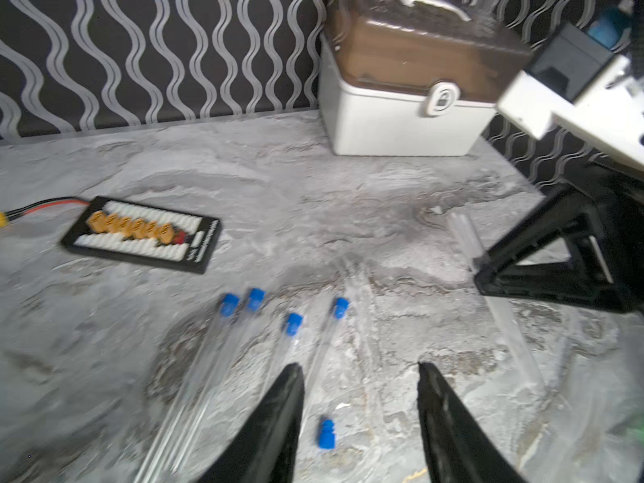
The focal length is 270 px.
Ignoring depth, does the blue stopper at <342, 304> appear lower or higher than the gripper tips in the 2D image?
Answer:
Higher
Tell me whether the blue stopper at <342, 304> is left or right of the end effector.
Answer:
Left
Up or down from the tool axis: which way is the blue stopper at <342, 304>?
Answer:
Down
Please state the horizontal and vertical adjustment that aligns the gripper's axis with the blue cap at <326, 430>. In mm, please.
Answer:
Left: 35mm, down: 191mm
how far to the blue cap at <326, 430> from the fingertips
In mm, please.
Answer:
213mm
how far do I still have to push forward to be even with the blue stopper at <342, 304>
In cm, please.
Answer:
19.1cm
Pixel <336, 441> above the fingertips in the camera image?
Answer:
No
